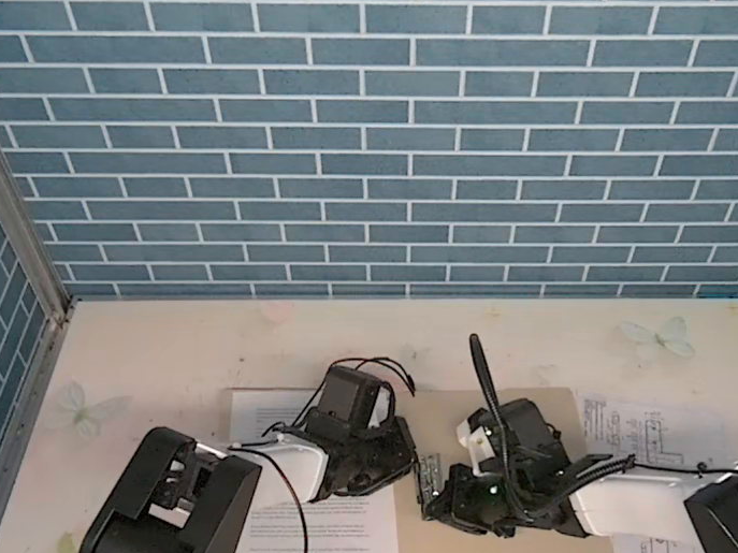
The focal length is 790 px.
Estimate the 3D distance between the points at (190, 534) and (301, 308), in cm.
71.3
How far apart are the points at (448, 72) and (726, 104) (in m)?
0.367
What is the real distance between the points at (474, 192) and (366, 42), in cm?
26.9
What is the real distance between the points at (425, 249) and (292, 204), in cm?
21.3
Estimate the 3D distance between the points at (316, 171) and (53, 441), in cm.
52.1
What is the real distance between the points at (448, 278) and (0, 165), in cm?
65.5
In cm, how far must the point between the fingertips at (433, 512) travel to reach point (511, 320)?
37.4
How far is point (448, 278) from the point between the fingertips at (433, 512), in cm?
41.5
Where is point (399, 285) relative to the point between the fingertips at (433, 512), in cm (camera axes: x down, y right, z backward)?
-31.6, -4.5, -27.6
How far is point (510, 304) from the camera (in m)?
1.244
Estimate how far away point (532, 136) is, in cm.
106.1
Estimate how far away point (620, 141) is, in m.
1.066
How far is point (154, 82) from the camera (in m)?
0.996
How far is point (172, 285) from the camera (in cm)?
126.7
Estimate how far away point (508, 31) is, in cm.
94.3
